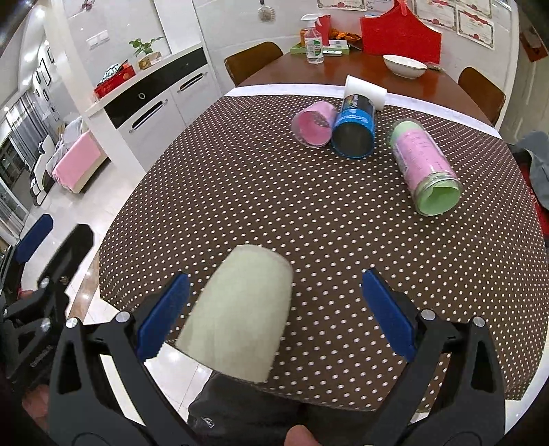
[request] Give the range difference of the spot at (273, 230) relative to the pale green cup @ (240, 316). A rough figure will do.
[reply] approx. 13 cm
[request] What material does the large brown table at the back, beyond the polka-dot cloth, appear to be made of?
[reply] Wood
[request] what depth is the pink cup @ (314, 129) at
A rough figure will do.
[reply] approx. 32 cm
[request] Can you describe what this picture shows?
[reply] A gripper's dark jaws with blue tips reach over a table with a dotted cloth and several cups, in a bright room with another table behind.
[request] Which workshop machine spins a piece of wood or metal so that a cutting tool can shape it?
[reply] A lathe
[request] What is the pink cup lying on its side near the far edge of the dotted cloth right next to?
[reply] It is next to a blue cup.
